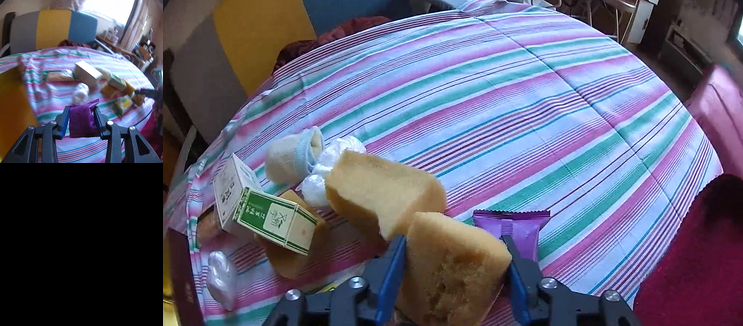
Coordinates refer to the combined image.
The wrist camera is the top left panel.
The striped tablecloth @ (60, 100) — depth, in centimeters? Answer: 21.6 centimeters.
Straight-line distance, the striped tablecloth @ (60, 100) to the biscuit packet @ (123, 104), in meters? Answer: 0.217 meters.
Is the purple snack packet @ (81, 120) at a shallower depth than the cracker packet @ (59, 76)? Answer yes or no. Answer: Yes.
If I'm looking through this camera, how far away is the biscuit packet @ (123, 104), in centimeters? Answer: 23.8 centimeters.
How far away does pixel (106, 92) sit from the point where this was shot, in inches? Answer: 11.0 inches.
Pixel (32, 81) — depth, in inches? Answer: 9.3 inches.
